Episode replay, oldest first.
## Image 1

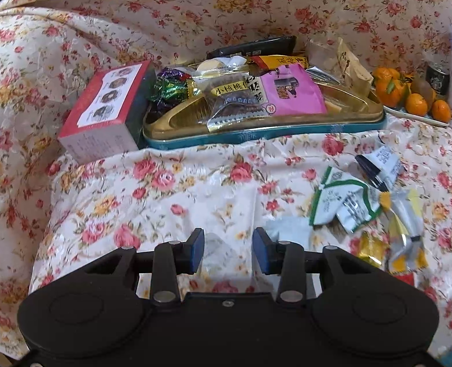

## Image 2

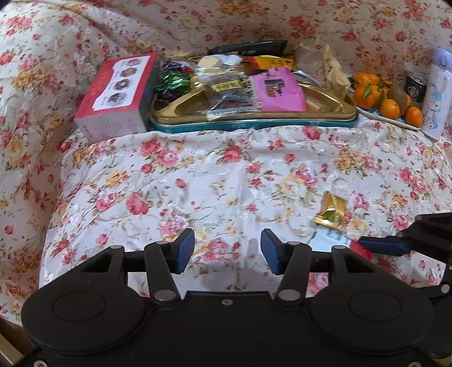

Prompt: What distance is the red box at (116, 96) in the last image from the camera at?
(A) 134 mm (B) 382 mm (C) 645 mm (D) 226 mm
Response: D

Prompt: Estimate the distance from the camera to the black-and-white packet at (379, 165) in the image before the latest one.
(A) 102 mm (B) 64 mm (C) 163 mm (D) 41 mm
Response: C

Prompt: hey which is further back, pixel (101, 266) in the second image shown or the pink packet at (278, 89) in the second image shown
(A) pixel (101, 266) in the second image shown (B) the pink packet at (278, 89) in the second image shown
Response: B

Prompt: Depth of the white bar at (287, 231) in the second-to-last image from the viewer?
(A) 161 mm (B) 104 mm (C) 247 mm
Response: A

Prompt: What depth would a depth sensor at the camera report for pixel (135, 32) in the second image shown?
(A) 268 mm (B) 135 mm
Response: A

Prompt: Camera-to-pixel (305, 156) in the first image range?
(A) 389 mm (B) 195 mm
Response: B

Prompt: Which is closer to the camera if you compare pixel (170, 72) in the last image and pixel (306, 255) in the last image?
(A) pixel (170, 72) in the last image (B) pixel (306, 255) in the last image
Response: B

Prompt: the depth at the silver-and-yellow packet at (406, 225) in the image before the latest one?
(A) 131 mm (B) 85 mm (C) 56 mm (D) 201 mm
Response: A

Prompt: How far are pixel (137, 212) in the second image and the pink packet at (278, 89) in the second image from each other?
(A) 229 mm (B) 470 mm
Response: A

